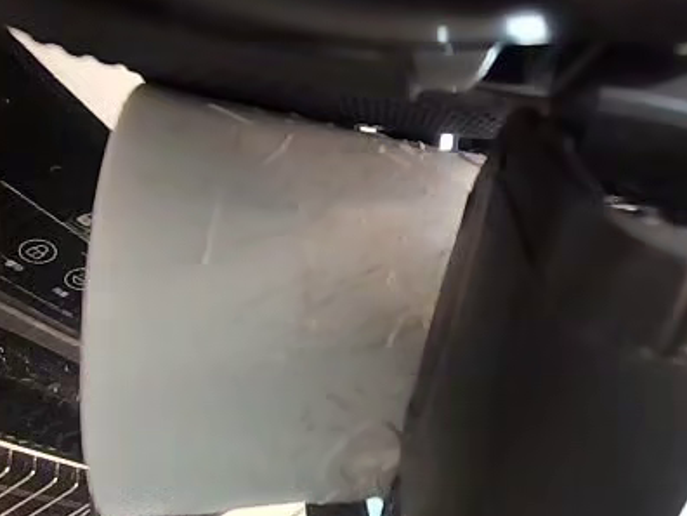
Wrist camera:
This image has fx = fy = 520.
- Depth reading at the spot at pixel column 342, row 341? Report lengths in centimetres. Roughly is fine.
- 8 cm
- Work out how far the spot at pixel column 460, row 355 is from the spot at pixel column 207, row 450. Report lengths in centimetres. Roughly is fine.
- 4 cm
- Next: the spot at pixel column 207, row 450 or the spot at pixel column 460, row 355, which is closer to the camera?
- The spot at pixel column 460, row 355
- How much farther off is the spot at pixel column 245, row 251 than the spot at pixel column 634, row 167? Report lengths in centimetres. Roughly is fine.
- 3 cm
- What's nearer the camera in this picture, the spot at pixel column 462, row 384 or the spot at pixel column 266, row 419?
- The spot at pixel column 462, row 384
